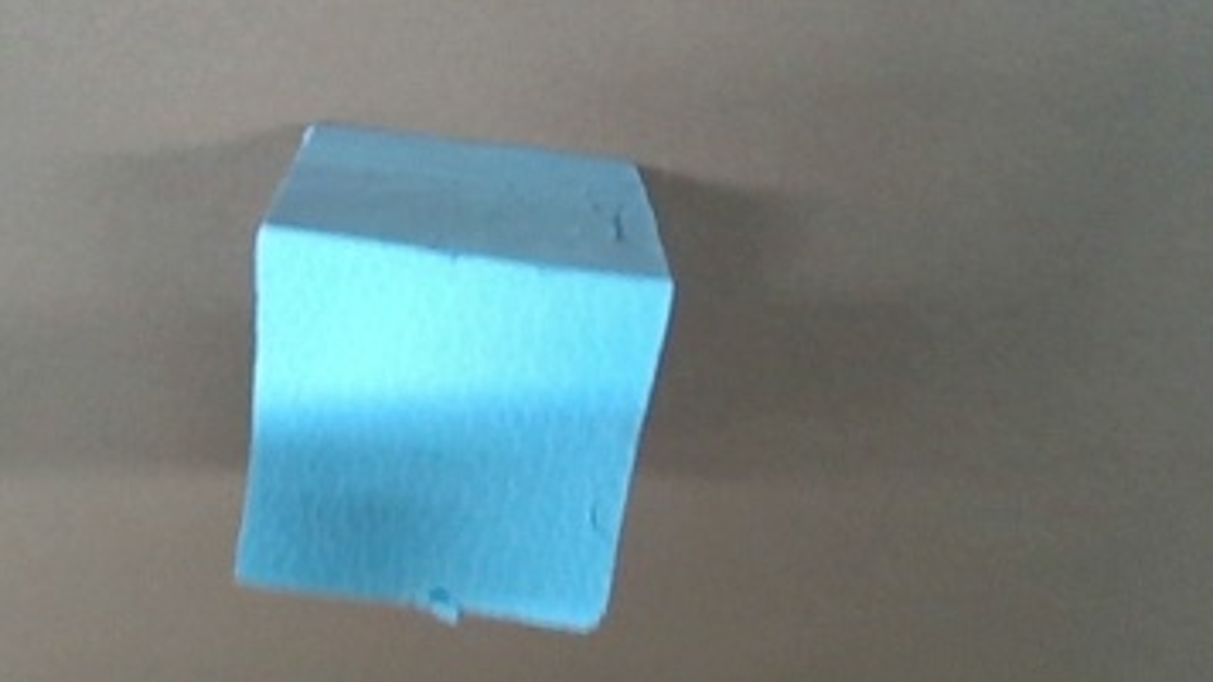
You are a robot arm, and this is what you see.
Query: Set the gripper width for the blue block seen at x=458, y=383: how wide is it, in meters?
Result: Approx. 0.055 m.
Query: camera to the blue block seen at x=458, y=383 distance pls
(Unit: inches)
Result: Approx. 7.3 in.
